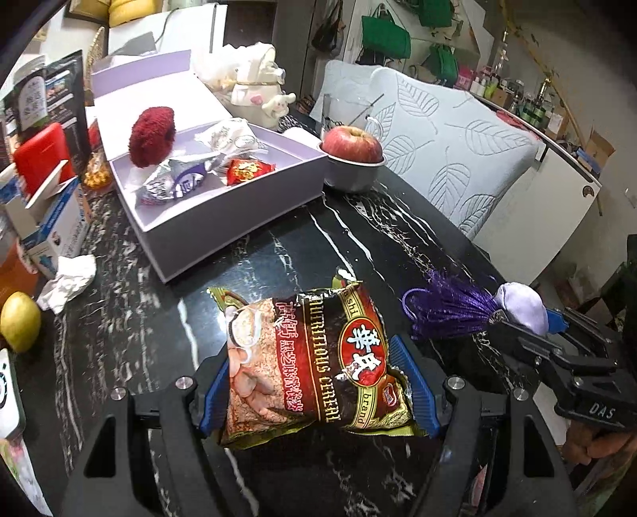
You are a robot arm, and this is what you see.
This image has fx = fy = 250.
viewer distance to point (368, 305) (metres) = 0.10
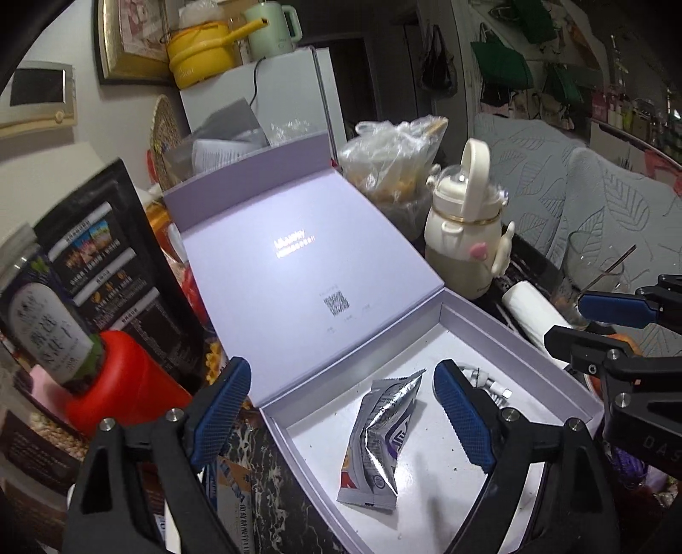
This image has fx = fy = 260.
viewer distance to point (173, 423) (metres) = 0.06
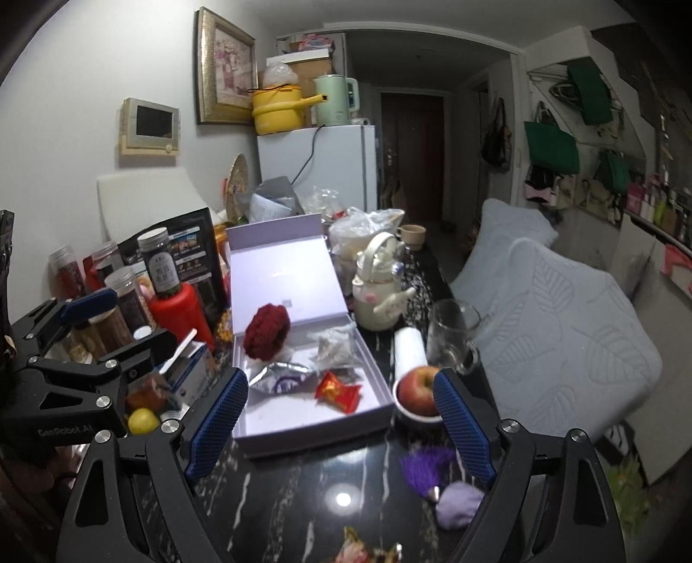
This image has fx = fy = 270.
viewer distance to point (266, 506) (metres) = 0.25
